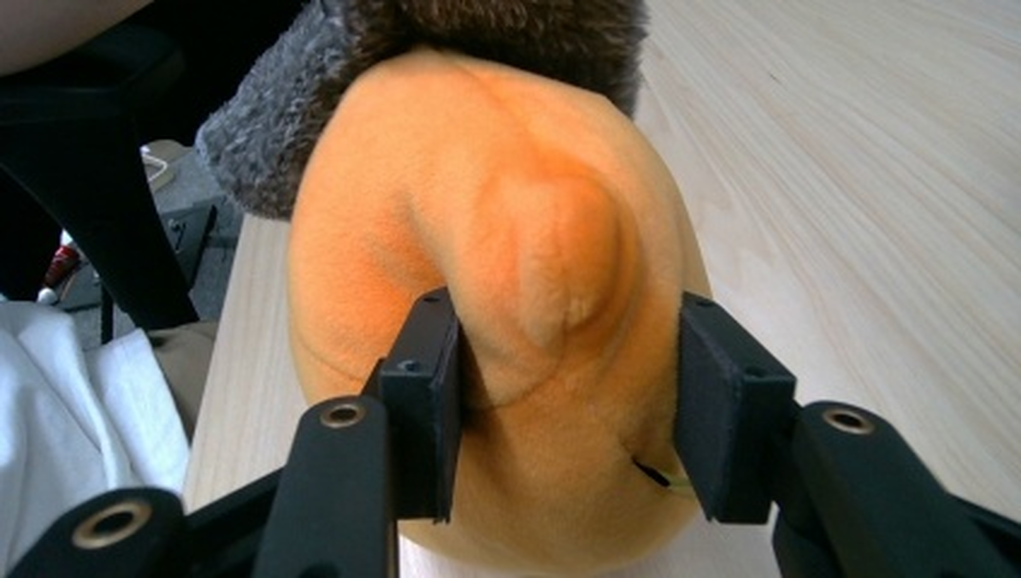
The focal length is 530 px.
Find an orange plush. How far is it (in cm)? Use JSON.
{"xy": [490, 189], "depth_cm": 8.5}
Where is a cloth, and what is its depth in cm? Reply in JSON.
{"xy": [95, 439], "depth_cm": 28.1}
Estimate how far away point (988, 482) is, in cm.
16.9
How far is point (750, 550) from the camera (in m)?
0.163
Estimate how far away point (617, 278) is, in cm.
8.4
